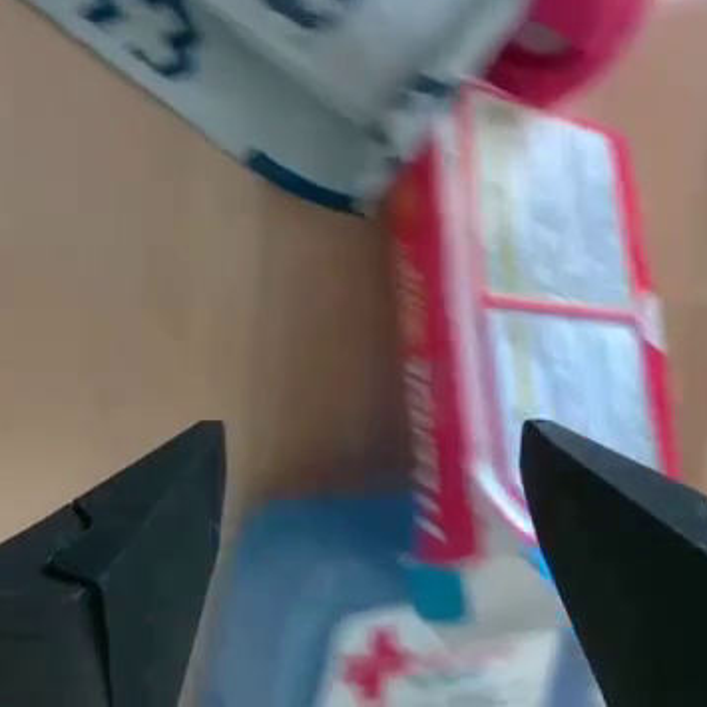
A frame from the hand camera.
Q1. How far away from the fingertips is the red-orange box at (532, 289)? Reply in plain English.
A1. The gap is 6.5 cm.

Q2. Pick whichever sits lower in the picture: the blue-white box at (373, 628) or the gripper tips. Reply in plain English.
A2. In the picture, the blue-white box at (373, 628) appears lower than the gripper tips.

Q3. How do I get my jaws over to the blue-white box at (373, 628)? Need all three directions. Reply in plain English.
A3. 0.1 cm left, 5.1 cm down and 1.5 cm forward.

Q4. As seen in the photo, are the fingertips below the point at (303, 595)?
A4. No.

